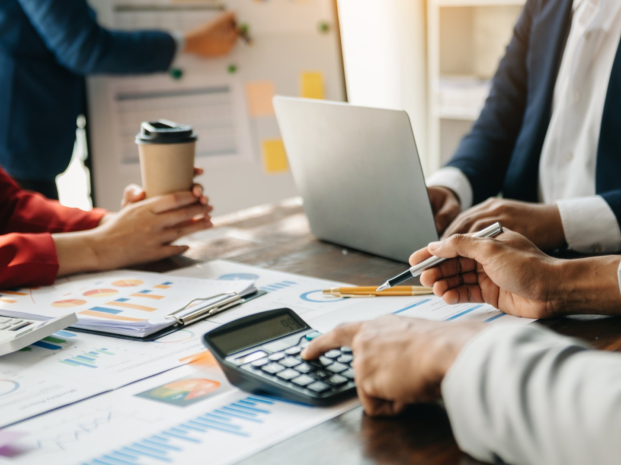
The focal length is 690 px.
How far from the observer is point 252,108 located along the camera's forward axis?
2.82 m

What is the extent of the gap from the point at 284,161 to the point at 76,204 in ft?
3.19

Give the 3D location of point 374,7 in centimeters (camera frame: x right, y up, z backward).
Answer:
(27, 96, -293)

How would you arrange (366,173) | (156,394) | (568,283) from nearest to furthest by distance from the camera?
(156,394)
(568,283)
(366,173)

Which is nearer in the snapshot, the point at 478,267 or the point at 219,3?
the point at 478,267

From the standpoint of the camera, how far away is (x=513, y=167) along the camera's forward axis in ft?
4.95

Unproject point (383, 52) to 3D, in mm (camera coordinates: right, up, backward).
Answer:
(316, 776, -2966)

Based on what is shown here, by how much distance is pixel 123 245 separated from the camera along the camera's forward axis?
113cm

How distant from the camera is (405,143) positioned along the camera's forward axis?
99 centimetres

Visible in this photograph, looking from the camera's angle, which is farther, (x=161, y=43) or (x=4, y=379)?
(x=161, y=43)

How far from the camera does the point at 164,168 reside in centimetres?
114

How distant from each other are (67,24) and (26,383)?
1678 mm

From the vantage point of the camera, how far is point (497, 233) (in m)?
0.88

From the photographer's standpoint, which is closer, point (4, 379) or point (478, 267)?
point (4, 379)

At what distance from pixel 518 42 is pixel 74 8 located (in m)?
1.34

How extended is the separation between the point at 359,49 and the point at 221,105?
694 mm

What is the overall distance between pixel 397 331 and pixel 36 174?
1954mm

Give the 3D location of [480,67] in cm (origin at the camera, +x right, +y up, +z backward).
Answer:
(71, 69, -287)

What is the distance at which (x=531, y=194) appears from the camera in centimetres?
151

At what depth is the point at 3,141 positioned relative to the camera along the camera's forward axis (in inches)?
85.8

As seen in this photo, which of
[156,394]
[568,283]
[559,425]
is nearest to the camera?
[559,425]

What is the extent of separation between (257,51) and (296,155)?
5.49 ft

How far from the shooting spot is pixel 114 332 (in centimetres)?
83
